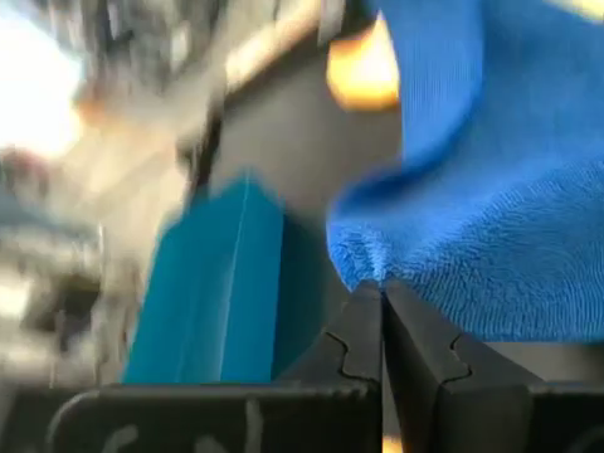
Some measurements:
Q: Could you estimate how far the blue towel at [364, 262] is from the camera? [centimetres] Return JSON.
A: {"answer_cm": 11.8}
